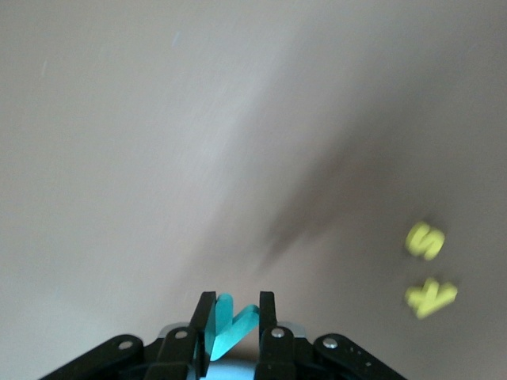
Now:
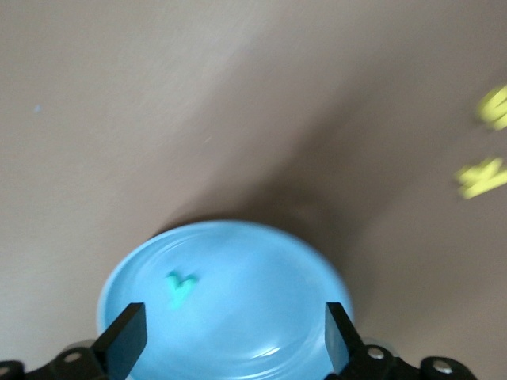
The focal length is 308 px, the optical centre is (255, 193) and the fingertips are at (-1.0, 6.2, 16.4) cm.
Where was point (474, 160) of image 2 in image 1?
[416, 283]
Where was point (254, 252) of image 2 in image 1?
out of view
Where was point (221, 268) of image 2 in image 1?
out of view
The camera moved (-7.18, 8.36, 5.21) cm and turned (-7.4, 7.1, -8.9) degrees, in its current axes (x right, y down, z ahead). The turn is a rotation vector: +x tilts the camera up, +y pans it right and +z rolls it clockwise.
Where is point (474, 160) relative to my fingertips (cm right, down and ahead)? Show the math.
Match in image 1: (416, 283)
Lens distortion: small
Corrected for the turn = (416, 283) rotated by (7.4, -7.1, 8.9) degrees = (355, 257)
Parallax in x = 355 - 474 = -119 px
Pixels from centre = 355 - 255 = 100 px
Depth = (focal length × move right - pixels from centre × move ahead) / parallax = (308 × (-7.18) - 100 × 5.21) / (-119) = (-2211.44 - 521) / (-119) = -2732.44 / (-119) = 23.0 cm
Right of the camera ≈ 16.6 cm
Down from the camera ≈ -2.5 cm
From the fingertips = (right, down, depth) - fingertips = (16.6, -2.5, 23.0) - (-1.0, 6.2, 16.4) = (17.6, -8.7, 6.6) cm
If I closed now, would that point be between the fingertips? no
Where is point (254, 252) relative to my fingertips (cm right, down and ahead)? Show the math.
Match in image 1: out of view, so can't triangulate
Estimated depth ≈ 23.9 cm
Right of the camera = (x - centre x) × depth / focal length = (254 - 255) × 23.9 / 308 = -0.1 cm
Down from the camera = (y - centre y) × depth / focal length = (252 - 193) × 23.9 / 308 = 4.6 cm
From the fingertips = (right, down, depth) - fingertips = (-0.1, 4.6, 23.9) - (-1.0, 6.2, 16.4) = (0.9, -1.6, 7.5) cm
If I closed now, would that point be between the fingertips? no
